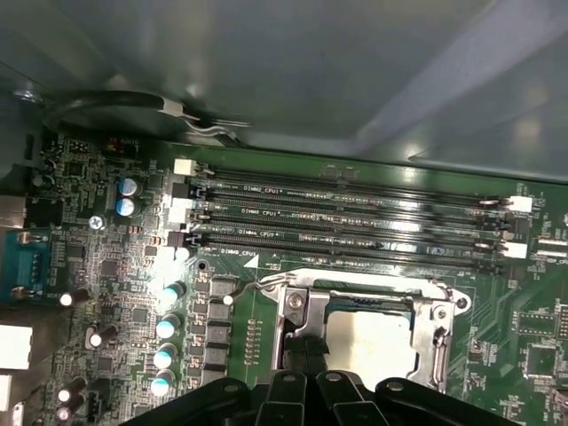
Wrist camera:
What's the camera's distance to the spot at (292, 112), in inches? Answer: That's 4.7 inches.
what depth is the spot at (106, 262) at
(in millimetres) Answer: I'd estimate 163 millimetres.
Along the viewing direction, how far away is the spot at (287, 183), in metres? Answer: Looks like 0.166 metres.
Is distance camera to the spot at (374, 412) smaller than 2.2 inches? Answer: no
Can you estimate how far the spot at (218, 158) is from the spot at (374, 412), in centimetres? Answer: Estimated: 11.9 centimetres.
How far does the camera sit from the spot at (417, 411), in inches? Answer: Depth: 3.9 inches.
